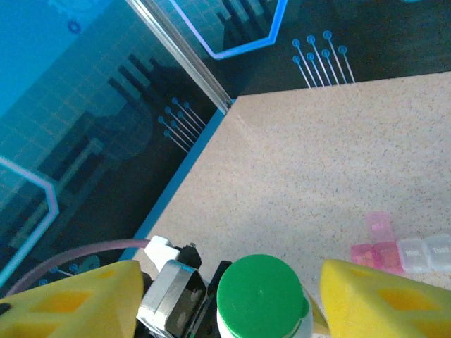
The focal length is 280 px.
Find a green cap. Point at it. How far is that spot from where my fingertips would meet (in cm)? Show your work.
Where the fingertips would meet: pixel (230, 274), depth ≈ 9.3 cm
Green cap: pixel (265, 297), depth ≈ 12.3 cm
Ahead = object depth - fingertip depth = 12.3 - 9.3 = 3.0 cm
Right of the fingertips ≈ 1.6 cm
Down from the fingertips ≈ 2.2 cm
Total distance = sqrt(ahead^2 + right^2 + down^2) = sqrt(3.0^2 + 1.6^2 + 2.2^2) = 4.0 cm
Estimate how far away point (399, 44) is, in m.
0.483
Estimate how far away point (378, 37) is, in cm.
49.3
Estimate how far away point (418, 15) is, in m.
0.433
